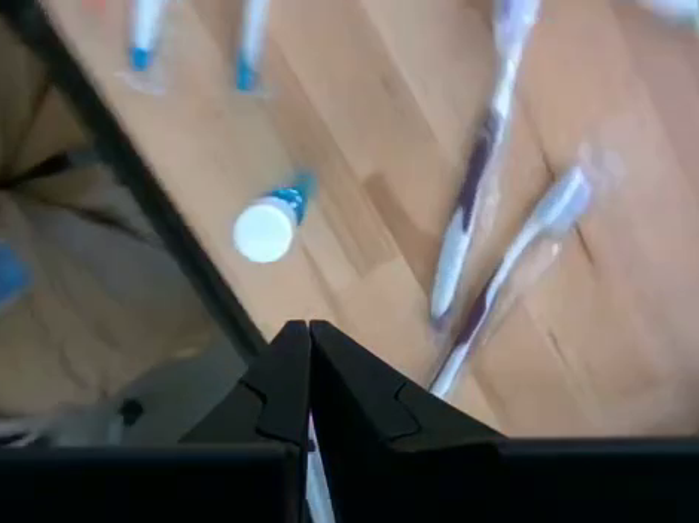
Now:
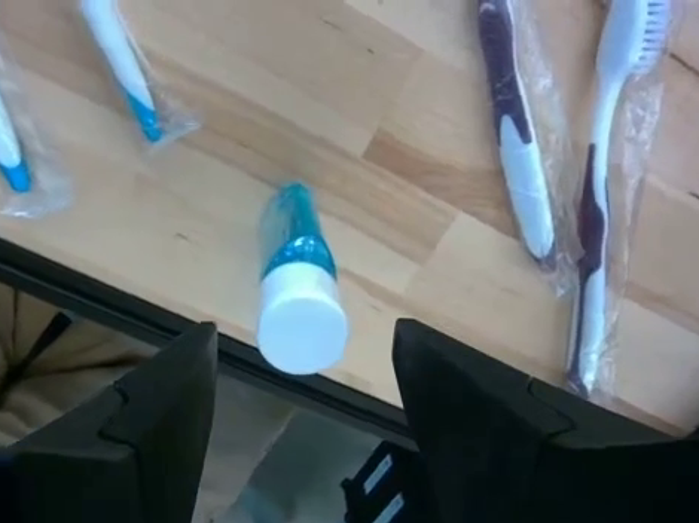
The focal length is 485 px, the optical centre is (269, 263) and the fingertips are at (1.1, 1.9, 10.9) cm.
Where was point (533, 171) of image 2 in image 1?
[458, 253]
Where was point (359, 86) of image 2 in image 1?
[384, 135]
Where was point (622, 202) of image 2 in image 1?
[500, 307]
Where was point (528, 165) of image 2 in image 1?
[458, 247]
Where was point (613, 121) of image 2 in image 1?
[523, 250]
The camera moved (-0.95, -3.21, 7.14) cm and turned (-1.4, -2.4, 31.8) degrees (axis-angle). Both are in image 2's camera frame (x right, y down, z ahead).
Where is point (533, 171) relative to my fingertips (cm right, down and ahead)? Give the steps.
Match in image 1: (458, 253)
Lens distortion: small
Without the rotation = (458, 253) rotated by (1.4, 2.4, -31.8) degrees = (444, 136)
Shift in x = 444 - 533 = -89 px
Pixels from centre = 444 - 269 = 175 px
Depth = (focal length × move right - pixels from centre × move ahead) / shift = (485 × (-0.95) - 175 × 7.14) / (-89) = (-460.75 - 1249.5) / (-89) = -1710.25 / (-89) = 19.2 cm
Right of the camera ≈ 10.6 cm
Down from the camera ≈ -3.7 cm
From the fingertips = (right, down, depth) - fingertips = (10.6, -3.7, 19.2) - (1.1, 1.9, 10.9) = (9.5, -5.6, 8.3) cm
Is that point where the fingertips would close? no
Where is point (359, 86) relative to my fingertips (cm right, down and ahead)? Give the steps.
Match in image 1: (384, 135)
Lens distortion: small
Without the rotation = (384, 135) rotated by (1.4, 2.4, -31.8) degrees = (316, 74)
Shift in x = 316 - 359 = -43 px
Pixels from centre = 316 - 269 = 47 px
Depth = (focal length × move right - pixels from centre × move ahead) / shift = (485 × (-0.95) - 47 × 7.14) / (-43) = (-460.75 - 335.58) / (-43) = -796.33 / (-43) = 18.5 cm
Right of the camera = (x - centre x) × depth / focal length = (359 - 269) × 18.5 / 485 = 3.4 cm
Down from the camera = (y - centre y) × depth / focal length = (86 - 263) × 18.5 / 485 = -6.8 cm
From the fingertips = (right, down, depth) - fingertips = (3.4, -6.8, 18.5) - (1.1, 1.9, 10.9) = (2.3, -8.7, 7.6) cm
Is that point where the fingertips would close? no
